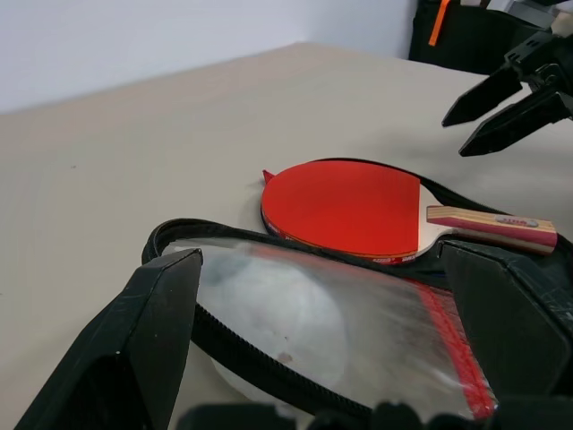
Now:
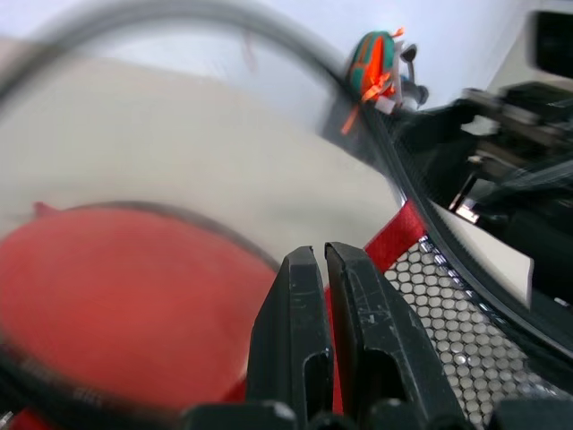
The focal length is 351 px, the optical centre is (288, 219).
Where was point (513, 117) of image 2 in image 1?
out of view
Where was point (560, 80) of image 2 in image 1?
out of view
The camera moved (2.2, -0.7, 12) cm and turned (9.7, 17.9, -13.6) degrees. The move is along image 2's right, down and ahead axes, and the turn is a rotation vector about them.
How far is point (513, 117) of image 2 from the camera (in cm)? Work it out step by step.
In image 1: out of view, so can't triangulate
Depth ≈ 21.2 cm
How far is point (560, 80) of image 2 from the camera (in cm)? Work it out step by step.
In image 1: out of view, so can't triangulate
Depth ≈ 20.6 cm
